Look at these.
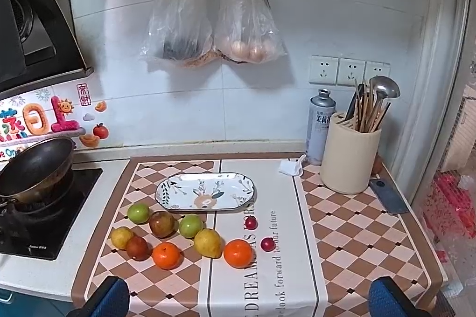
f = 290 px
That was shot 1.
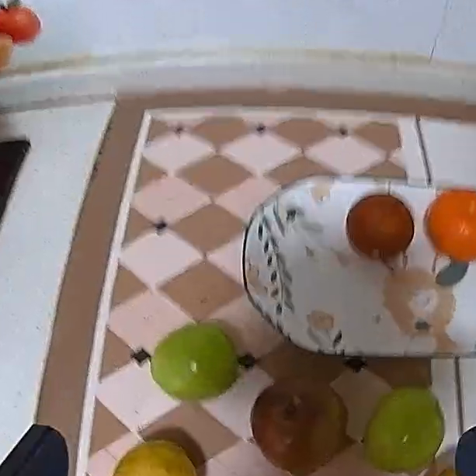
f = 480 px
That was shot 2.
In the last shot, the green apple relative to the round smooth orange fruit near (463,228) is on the left.
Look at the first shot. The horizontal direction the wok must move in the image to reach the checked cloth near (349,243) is right.
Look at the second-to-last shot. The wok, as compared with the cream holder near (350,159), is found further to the left in the image.
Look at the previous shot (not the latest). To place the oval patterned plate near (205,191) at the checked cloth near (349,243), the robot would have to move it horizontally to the right in the image.
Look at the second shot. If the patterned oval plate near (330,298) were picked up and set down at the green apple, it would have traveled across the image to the left.
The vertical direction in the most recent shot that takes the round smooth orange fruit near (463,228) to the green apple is down.
